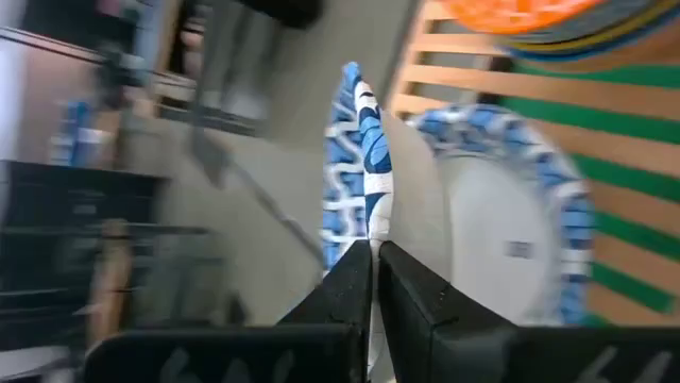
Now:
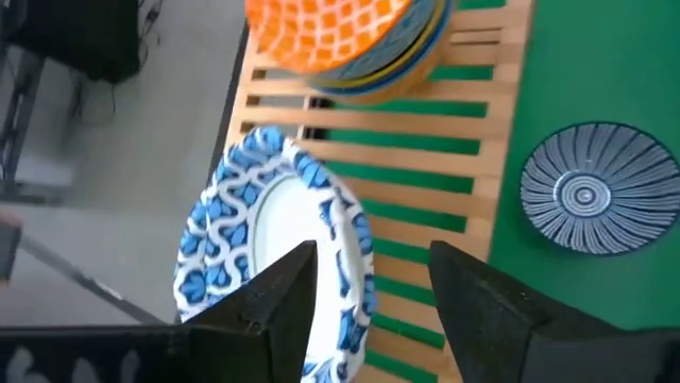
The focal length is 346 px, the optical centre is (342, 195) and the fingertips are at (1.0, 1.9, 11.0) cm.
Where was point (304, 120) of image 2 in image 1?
[481, 85]
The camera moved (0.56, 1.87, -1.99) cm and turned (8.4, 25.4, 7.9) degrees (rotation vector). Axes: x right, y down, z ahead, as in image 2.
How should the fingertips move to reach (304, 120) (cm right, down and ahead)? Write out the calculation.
Match in image 1: (481, 85)
Lens distortion: small
Corrected for the turn = (481, 85) rotated by (-8.4, -25.4, -7.9) degrees = (308, 138)
Disparity in y = 138 - 120 = 18 px
Pixels from centre = 138 - 195 = -57 px
Depth = (focal length * move down - pixels from centre * move ahead) / disparity = (346 * 1.87 - (-57) * (-1.99)) / 18 = (647.02 - 113.43) / 18 = 533.59 / 18 = 29.6 cm
Right of the camera = (x - centre x) * depth / focal length = (304 - 342) * 29.6 / 346 = -3.3 cm
Down from the camera = (y - centre y) * depth / focal length = (120 - 195) * 29.6 / 346 = -6.4 cm
Offset = (right, down, depth) - fingertips = (-3.3, -6.4, 29.6) - (1.0, 1.9, 11.0) = (-4.3, -8.3, 18.6) cm
Would closing now pinch that exact spot? no
